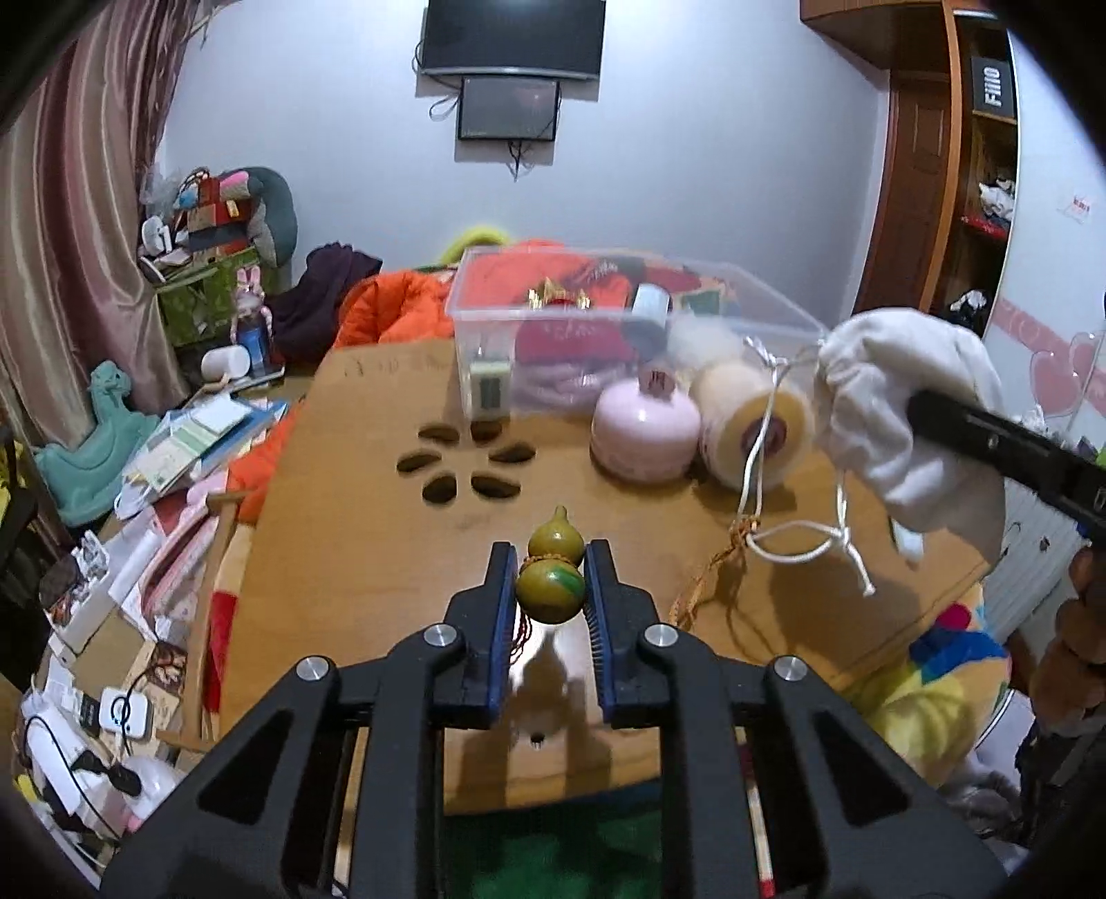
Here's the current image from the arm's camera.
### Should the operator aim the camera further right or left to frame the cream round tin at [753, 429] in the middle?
Right

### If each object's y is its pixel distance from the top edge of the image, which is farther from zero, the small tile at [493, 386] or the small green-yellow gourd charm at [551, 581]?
The small green-yellow gourd charm

